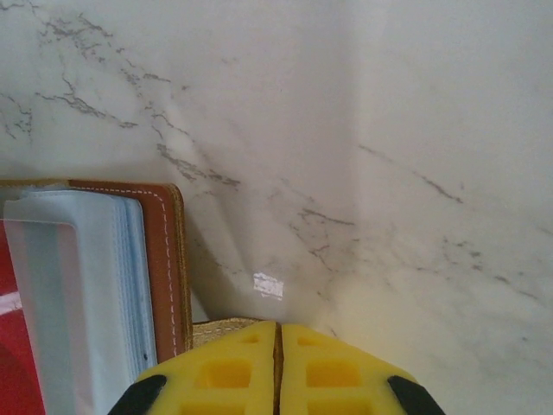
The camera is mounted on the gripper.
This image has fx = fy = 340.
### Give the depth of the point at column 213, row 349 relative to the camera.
7.4 cm

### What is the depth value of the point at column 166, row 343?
9.4 cm

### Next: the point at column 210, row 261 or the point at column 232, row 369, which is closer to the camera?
the point at column 232, row 369

